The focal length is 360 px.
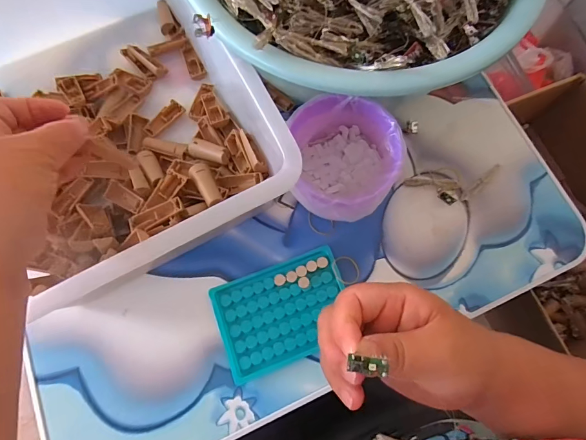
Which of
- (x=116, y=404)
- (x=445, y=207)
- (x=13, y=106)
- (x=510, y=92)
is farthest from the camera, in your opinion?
(x=510, y=92)

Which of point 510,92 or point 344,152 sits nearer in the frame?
point 344,152

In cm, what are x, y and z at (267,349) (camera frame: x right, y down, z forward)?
(-2.4, 12.6, 36.2)

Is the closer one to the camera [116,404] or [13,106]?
[13,106]

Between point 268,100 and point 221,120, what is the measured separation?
105mm

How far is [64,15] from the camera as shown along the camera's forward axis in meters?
0.470

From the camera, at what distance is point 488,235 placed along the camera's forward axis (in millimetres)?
391

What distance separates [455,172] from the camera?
1.350 feet

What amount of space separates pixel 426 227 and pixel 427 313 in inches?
7.61

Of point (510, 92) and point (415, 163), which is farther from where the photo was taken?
point (510, 92)

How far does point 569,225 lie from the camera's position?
1.281 feet

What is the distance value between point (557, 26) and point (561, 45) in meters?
0.054

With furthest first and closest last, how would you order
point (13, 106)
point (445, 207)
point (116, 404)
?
1. point (445, 207)
2. point (116, 404)
3. point (13, 106)

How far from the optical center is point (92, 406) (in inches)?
14.20

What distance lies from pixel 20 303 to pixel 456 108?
470 mm

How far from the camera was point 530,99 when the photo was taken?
0.680 meters

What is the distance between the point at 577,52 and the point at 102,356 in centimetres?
129.5

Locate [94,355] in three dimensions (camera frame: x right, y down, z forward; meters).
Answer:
(-0.192, 0.130, 0.370)

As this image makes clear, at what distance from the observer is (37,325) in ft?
1.233

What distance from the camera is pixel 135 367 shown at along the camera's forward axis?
36.7 centimetres

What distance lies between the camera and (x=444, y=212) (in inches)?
15.66

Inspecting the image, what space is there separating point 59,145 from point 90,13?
0.354 m

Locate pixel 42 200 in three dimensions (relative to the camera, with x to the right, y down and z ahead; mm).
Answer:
(-154, -13, 233)
